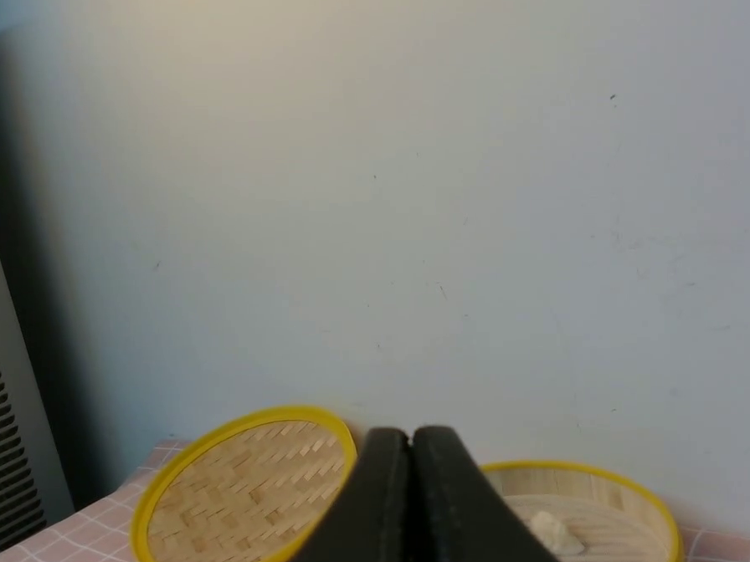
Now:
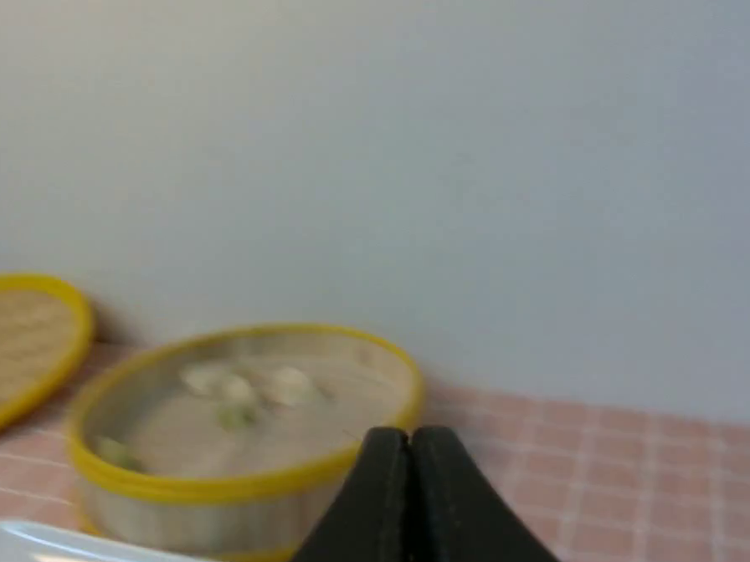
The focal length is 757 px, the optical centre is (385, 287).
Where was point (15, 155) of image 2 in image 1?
[295, 307]
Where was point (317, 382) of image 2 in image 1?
[572, 528]
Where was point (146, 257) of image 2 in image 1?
[404, 394]
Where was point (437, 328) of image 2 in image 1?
[694, 469]
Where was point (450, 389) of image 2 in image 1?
[714, 534]
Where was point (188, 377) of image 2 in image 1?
hidden
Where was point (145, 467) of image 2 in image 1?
out of view
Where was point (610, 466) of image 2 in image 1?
out of view
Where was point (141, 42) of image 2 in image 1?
[395, 209]
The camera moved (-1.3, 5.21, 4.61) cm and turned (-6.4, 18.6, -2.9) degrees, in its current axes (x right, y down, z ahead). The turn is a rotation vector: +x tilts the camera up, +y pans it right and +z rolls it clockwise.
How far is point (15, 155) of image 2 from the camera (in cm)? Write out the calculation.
Same point in image 1: (295, 307)
Lens distortion: small
Corrected for the turn = (295, 307) rotated by (6.4, -18.6, 2.9) degrees = (26, 208)
Disparity in y = 208 - 155 = 53 px
Pixels from centre = 208 - 287 = -79 px
Depth = (focal length * move down - pixels from centre * move ahead) / disparity = (757 * 5.21 - (-79) * 4.61) / 53 = (3943.97 - (-364.19)) / 53 = 4308.16 / 53 = 81.3 cm
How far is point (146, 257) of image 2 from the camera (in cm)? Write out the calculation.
Same point in image 1: (404, 394)
Lens distortion: small
Corrected for the turn = (404, 394) rotated by (6.4, -18.6, 2.9) degrees = (149, 305)
Disparity in y = 305 - 257 = 48 px
Pixels from centre = 305 - 287 = 18 px
Depth = (focal length * move down - pixels from centre * move ahead) / disparity = (757 * 5.21 - 18 * 4.61) / 48 = (3943.97 - 82.98) / 48 = 3860.99 / 48 = 80.4 cm
